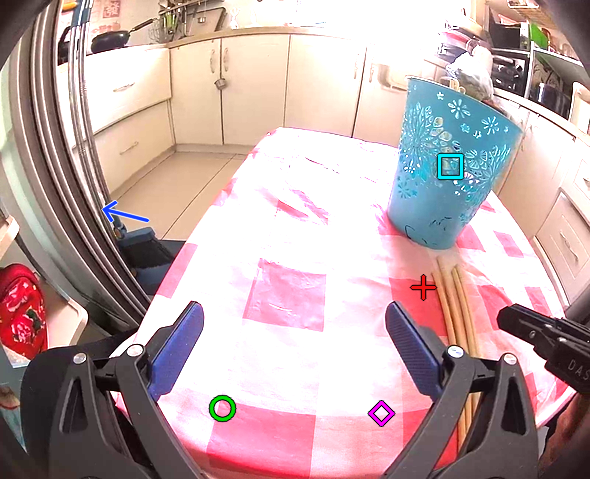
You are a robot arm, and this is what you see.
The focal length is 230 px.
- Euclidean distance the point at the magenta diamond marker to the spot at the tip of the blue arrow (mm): 603
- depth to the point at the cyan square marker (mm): 150
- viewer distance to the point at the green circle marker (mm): 96
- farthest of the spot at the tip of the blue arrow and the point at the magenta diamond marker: spot at the tip of the blue arrow
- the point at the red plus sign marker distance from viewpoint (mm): 174
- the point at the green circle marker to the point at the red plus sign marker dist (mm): 180
